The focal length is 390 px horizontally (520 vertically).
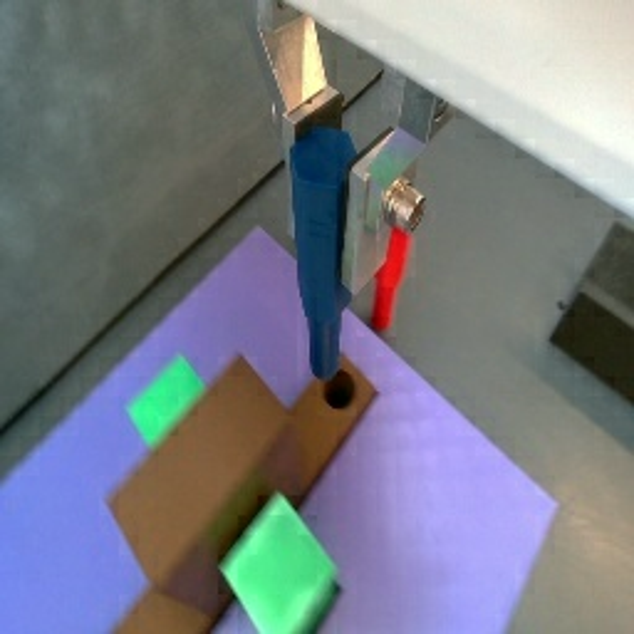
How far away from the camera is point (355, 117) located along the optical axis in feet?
1.435

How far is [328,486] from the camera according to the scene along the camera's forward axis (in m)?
0.208

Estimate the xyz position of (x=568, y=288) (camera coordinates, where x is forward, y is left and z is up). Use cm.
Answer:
(32.3, -21.7, 2.0)

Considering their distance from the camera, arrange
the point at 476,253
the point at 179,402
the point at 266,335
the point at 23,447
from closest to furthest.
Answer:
1. the point at 179,402
2. the point at 266,335
3. the point at 23,447
4. the point at 476,253

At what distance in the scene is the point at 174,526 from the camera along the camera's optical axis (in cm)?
12.6

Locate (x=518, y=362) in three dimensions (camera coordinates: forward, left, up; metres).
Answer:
(0.295, -0.160, -0.025)

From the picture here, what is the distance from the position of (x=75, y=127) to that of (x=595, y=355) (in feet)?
1.358

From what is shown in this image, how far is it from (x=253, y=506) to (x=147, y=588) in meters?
0.075

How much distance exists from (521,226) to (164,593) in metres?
0.359

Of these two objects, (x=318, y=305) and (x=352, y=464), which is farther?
(x=352, y=464)

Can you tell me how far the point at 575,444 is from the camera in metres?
0.266

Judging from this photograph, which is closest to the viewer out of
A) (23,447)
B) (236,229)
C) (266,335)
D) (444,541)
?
(444,541)

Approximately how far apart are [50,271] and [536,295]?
1.278 feet

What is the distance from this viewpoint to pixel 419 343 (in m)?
0.307

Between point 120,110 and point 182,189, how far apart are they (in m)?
0.067

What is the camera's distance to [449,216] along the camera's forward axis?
1.195ft

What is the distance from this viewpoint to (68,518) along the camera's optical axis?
0.675 ft

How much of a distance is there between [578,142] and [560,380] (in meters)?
0.274

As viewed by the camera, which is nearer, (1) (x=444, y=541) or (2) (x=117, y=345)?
(1) (x=444, y=541)

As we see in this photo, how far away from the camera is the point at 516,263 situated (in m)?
0.337

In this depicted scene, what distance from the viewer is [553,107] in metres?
0.061

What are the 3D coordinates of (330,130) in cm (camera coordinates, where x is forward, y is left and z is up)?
(13.3, -0.7, 4.9)

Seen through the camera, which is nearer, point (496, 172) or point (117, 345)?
point (117, 345)
